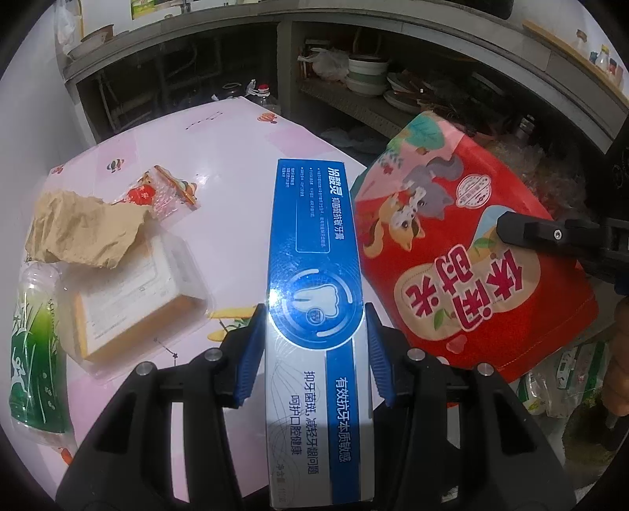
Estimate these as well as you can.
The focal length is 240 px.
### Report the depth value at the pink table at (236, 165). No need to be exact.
290mm

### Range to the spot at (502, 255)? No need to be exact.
112mm

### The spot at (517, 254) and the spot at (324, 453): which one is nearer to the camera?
The spot at (324, 453)

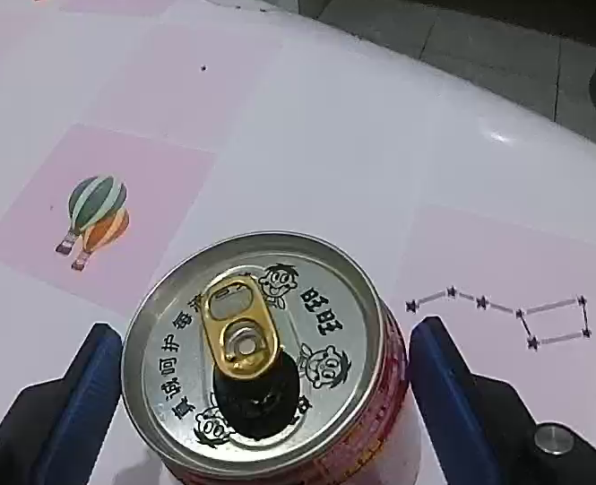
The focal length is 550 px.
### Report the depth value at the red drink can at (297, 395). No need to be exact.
99mm

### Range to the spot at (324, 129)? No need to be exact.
282mm

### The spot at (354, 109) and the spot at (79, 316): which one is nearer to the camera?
The spot at (79, 316)

